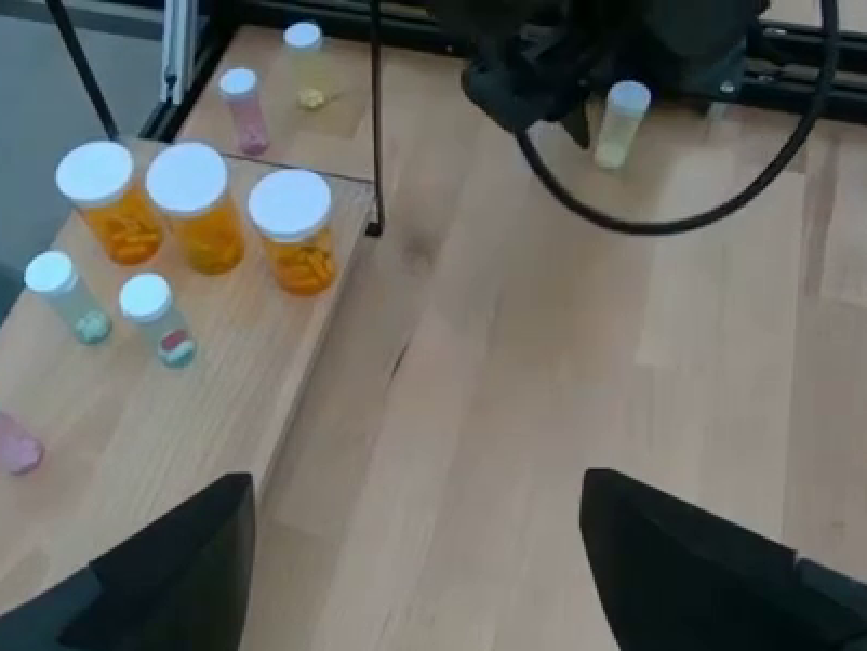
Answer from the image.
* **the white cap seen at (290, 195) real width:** 4.4 cm
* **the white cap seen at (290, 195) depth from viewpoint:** 38.4 cm
